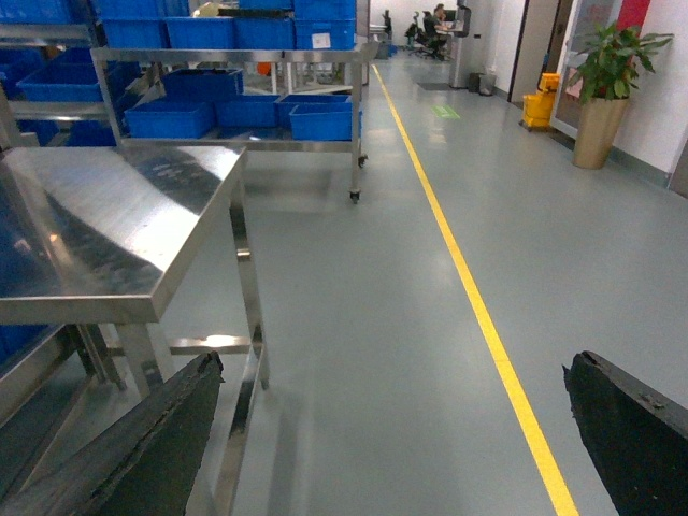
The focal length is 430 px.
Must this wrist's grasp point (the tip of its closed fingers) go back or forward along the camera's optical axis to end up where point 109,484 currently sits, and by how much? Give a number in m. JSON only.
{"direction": "back", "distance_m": 0.039}

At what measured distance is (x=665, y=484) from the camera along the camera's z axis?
74 mm

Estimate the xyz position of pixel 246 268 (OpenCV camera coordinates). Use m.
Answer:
(-0.281, 0.001, 1.164)

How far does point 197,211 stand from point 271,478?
80.0cm

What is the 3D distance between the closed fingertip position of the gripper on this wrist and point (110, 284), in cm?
50.9

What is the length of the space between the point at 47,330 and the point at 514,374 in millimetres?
1478

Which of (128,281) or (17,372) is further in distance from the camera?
(17,372)

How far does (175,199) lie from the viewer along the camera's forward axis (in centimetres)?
74.6

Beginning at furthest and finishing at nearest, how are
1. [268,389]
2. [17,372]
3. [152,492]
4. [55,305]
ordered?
[268,389]
[17,372]
[55,305]
[152,492]

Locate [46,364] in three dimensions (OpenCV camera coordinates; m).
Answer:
(-0.855, 0.273, 1.209)

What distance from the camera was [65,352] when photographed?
50.69 inches

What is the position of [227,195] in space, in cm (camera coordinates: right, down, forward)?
(-24.0, -14.1, 83.5)

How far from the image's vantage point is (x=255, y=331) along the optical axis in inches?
50.88

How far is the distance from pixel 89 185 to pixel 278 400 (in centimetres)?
86.3

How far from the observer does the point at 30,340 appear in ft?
4.000

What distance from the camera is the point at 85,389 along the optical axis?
134.7 centimetres

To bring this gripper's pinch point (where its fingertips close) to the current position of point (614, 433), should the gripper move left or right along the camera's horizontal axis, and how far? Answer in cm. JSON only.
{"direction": "right", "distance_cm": 4.3}

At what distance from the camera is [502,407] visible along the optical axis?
4.437 ft

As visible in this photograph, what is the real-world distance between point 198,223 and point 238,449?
0.617 meters

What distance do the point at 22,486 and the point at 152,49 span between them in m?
2.205

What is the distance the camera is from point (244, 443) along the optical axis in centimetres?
104.8

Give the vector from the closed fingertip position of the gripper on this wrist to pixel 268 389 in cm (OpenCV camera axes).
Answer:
(-28.3, 38.1, 132.6)

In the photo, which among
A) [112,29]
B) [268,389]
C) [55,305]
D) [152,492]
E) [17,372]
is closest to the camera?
[152,492]

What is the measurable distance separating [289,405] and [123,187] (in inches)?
33.40

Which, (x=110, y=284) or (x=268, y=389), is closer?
(x=110, y=284)

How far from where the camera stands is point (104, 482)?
0.204 feet
